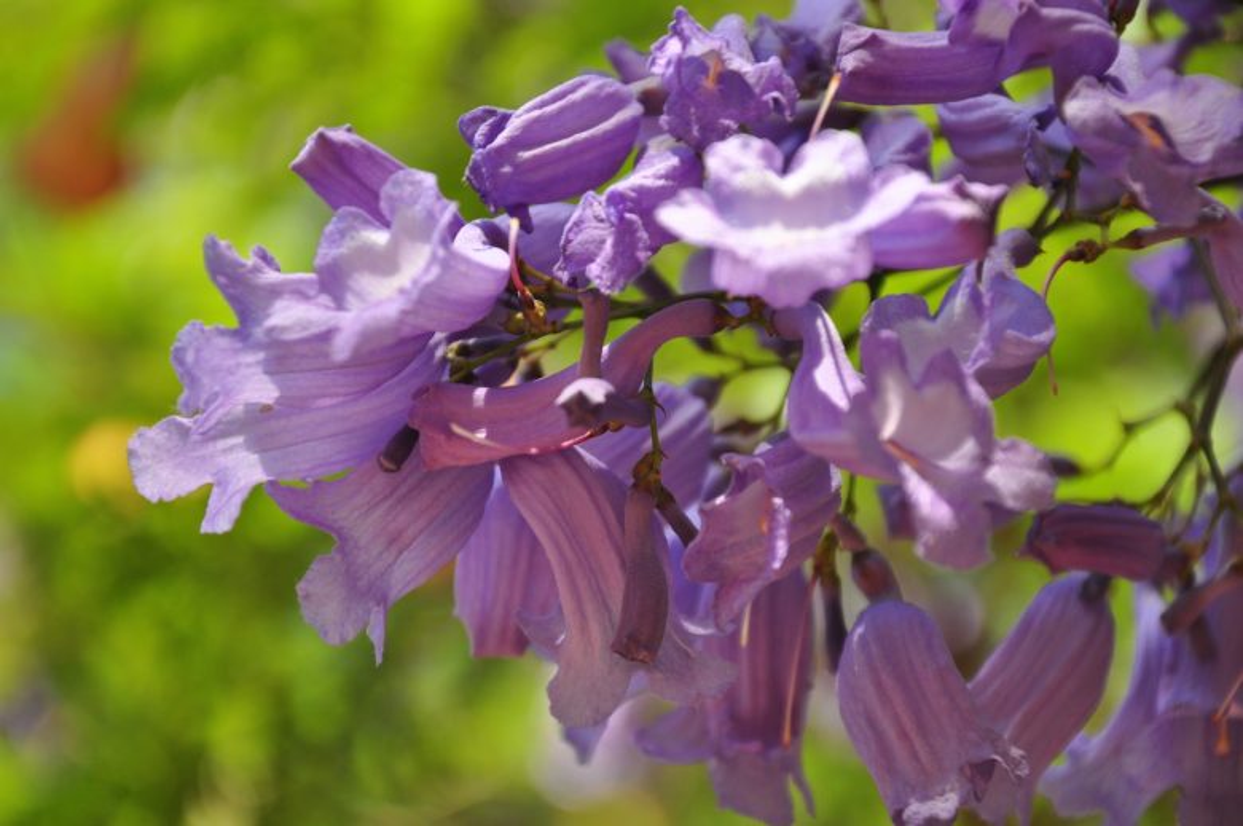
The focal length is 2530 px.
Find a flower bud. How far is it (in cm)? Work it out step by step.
Position in the image: (550, 144)
Endpoints: (467, 177), (641, 107)
Span in pixels = sqrt((641 - 467)^2 + (177 - 107)^2) = 188 px
Actual span: about 2.0 cm
Distance = focal length * actual span / span in pixels = 2530 * 2.0 / 188 = 26.9 cm
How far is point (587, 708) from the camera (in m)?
0.269
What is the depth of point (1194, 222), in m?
0.257
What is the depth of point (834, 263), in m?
0.233
